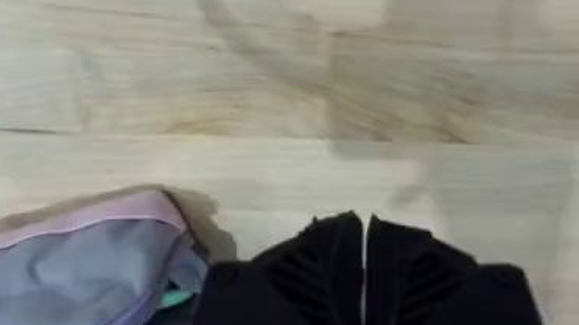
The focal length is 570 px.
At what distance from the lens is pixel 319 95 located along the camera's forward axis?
29.6 centimetres

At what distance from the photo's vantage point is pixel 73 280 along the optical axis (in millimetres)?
285

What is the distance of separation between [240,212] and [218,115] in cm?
5.9

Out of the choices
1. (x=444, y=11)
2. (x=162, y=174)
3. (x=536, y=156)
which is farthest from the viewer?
(x=162, y=174)

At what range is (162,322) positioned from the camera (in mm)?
310

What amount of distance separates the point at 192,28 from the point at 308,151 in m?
0.085

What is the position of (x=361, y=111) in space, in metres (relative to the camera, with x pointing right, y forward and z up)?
(0.038, 0.298, 0.027)

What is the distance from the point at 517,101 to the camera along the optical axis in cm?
28.6

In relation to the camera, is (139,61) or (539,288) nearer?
(139,61)

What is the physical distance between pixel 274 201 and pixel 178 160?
0.057 meters

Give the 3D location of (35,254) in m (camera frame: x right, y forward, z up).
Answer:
(-0.127, 0.304, -0.047)

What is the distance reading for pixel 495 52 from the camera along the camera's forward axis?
27.7 cm

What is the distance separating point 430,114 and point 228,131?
10.8 cm

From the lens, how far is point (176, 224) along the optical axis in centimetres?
31.2

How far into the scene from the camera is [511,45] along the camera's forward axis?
0.274 meters

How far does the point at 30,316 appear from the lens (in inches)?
10.89

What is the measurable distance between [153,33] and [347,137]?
109 mm

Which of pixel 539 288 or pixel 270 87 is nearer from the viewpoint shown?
pixel 270 87

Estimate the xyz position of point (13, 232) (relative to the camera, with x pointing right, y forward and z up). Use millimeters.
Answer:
(-150, 333, -39)

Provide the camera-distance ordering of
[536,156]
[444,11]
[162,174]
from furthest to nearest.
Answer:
[162,174], [536,156], [444,11]

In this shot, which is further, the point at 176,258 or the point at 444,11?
the point at 176,258

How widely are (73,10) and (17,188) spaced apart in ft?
0.366

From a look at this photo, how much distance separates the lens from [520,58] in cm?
27.6
